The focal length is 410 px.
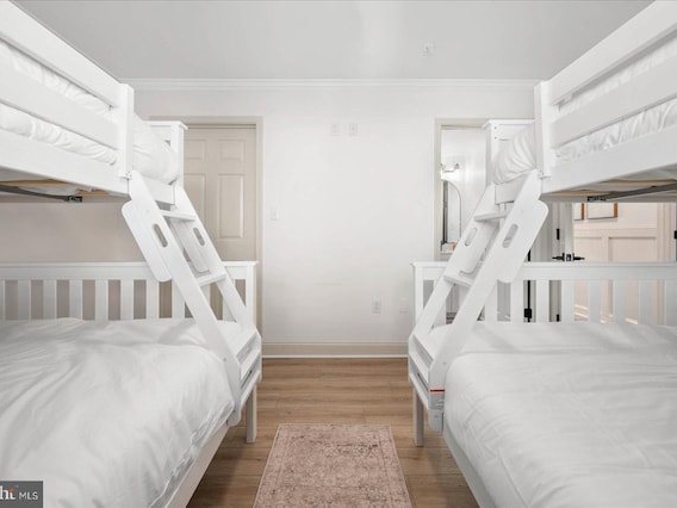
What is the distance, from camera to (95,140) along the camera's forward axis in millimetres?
1140

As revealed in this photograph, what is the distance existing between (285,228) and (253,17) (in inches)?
59.7

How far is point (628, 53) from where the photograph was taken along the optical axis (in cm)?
94

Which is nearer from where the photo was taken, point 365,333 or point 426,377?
point 426,377

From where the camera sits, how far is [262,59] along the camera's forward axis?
3056 mm

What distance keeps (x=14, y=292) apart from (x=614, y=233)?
464cm

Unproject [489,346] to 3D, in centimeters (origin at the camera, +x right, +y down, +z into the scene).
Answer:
(50, 31, 137)

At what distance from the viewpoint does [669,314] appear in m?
1.85

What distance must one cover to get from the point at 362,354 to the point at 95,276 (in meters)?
2.07

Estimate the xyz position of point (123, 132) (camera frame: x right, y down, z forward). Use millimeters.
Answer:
(-665, -374, 1276)

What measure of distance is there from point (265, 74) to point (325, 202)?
112cm

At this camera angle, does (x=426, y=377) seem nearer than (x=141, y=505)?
No

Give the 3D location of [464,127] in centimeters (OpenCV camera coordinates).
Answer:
(106, -107, 347)

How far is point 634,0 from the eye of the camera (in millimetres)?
2335

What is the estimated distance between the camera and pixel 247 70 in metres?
3.23

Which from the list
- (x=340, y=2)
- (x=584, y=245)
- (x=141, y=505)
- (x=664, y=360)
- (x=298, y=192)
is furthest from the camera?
(x=584, y=245)

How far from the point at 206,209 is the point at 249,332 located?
6.34 ft

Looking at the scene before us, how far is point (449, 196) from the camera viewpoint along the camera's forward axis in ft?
17.3

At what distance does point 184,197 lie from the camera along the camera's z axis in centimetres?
178

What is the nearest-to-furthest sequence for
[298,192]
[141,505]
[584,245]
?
[141,505] → [298,192] → [584,245]

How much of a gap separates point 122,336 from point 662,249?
11.4 ft

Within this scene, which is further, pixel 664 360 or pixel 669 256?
pixel 669 256

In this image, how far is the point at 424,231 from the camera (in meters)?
3.40
